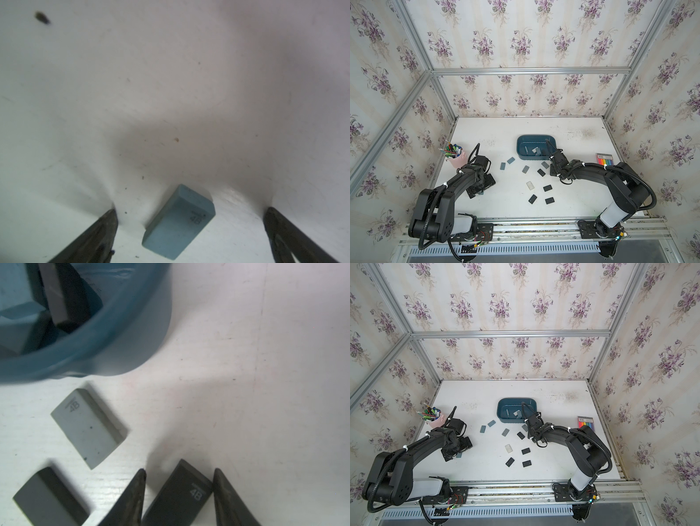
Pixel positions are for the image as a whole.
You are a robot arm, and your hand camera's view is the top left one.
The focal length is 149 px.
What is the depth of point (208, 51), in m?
0.06
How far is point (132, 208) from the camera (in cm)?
9.2
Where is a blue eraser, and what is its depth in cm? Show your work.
Pixel: (180, 221)
Edges: (155, 253), (201, 194)
Span in the image = √((201 − 155)² + (253 − 194)²) = 75 px
Physical span ≈ 4.5 cm
Distance = focal length × physical span / span in the image = 149 × 4.5 / 75 = 8.9 cm
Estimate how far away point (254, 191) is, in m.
0.09
